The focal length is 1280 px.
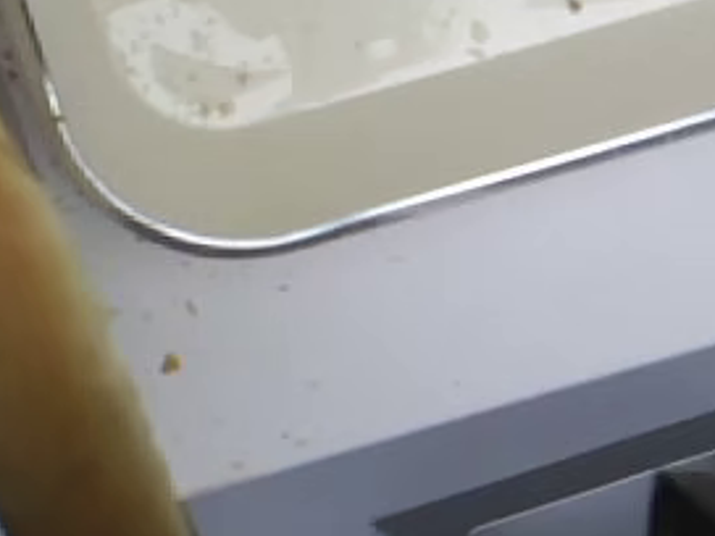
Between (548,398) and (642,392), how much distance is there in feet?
0.923

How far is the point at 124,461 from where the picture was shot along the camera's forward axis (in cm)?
11.1

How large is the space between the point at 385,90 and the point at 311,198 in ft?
0.085

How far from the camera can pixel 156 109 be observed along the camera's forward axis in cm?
19.6

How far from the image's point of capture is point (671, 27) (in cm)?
21.0

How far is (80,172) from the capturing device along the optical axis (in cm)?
17.6

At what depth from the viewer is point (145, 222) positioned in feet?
0.592

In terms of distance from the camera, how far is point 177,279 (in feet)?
0.708

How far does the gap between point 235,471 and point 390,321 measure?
1.59 inches

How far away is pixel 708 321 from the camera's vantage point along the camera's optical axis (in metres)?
0.249

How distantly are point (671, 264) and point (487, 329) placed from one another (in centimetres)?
3.6

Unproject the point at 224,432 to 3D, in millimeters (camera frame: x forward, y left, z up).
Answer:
(232, 24, -30)

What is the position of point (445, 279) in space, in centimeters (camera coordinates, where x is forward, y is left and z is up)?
(22.9, -1.5, -0.2)

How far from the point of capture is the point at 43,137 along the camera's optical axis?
0.609ft

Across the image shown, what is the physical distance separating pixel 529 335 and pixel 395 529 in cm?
26.8

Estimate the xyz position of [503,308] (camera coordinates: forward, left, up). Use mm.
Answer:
(235, -26, -7)

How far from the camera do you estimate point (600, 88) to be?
202mm
